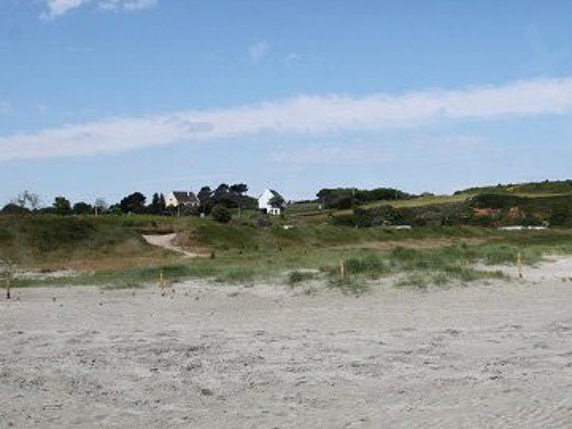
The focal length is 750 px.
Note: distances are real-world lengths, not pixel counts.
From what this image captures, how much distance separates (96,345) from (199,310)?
766cm

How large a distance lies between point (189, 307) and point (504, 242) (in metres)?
45.7

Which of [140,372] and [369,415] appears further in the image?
[140,372]

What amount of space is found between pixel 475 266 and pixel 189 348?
2359 cm

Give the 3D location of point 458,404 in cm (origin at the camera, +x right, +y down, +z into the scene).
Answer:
(236, 260, 1016)

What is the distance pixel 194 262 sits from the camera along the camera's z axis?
148ft

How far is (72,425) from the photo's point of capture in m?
9.86

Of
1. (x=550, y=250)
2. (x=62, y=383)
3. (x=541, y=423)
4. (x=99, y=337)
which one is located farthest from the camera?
(x=550, y=250)

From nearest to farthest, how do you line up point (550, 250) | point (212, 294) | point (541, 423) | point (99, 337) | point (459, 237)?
point (541, 423)
point (99, 337)
point (212, 294)
point (550, 250)
point (459, 237)

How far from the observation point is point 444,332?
670 inches

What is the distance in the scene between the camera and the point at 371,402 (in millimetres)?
10570

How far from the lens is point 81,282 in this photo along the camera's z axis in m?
36.4

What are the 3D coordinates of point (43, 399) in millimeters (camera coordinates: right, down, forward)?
(-3581, 2743, 11261)

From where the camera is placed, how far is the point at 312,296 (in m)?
27.5

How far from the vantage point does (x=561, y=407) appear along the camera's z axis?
9596 mm

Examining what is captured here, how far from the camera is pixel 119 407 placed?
1077 centimetres

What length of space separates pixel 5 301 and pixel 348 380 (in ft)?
66.7

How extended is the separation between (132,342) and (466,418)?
30.8ft

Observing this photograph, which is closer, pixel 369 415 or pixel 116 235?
pixel 369 415

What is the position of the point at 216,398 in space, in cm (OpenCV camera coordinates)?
(-102, 273, 1120)

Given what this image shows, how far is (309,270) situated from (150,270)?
29.9ft

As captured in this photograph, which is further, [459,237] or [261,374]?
[459,237]

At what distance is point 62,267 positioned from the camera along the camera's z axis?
2010 inches
